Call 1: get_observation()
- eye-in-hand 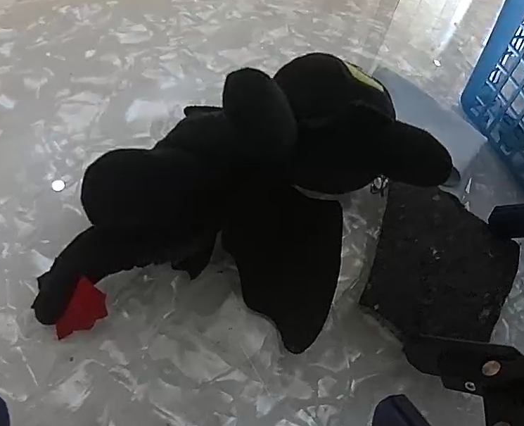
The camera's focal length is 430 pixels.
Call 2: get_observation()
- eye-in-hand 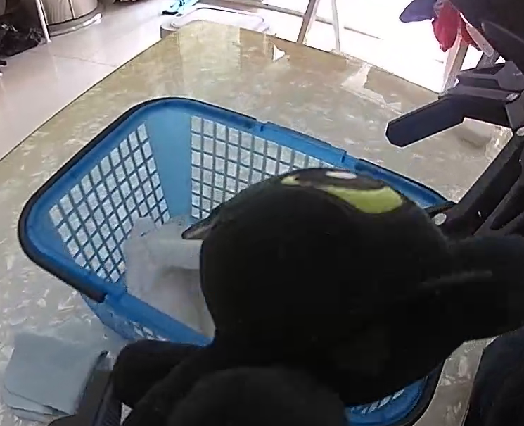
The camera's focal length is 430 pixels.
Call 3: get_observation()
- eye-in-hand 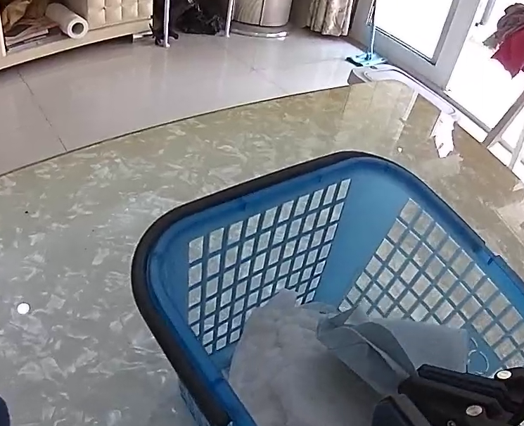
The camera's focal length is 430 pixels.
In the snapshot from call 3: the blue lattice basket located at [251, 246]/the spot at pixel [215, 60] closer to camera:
blue lattice basket located at [251, 246]
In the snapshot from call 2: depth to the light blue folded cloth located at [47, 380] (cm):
28.6
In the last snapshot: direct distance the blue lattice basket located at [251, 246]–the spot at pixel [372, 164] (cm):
8.9
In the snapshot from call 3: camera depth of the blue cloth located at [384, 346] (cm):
19.4
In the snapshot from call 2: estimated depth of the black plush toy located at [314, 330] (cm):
6.7
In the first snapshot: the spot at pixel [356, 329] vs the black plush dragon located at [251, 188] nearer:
black plush dragon located at [251, 188]
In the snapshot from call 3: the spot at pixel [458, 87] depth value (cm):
174.8
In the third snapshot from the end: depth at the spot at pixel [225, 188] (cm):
14.1
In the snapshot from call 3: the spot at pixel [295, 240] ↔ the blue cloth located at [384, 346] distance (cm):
8.6
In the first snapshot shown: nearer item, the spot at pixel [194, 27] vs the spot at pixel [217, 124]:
spot at pixel [217, 124]
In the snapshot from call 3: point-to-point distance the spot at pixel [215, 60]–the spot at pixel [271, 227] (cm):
146.6
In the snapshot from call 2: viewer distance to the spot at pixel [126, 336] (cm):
31.5
